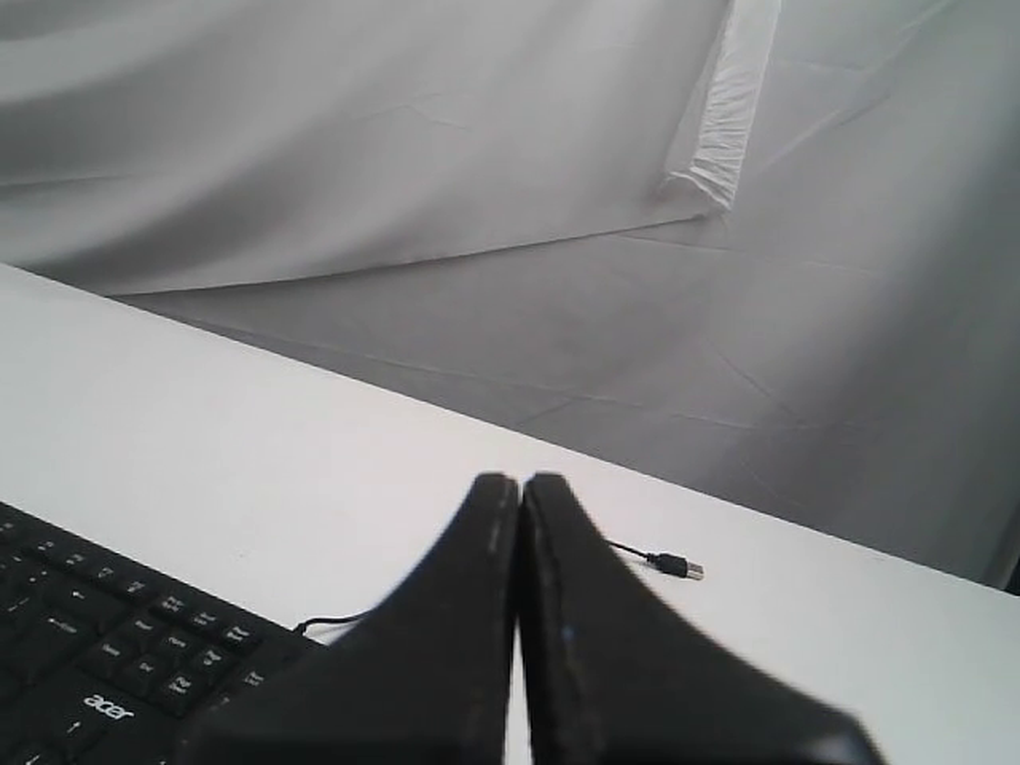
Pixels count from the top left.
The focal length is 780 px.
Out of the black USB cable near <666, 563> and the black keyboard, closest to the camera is the black keyboard.
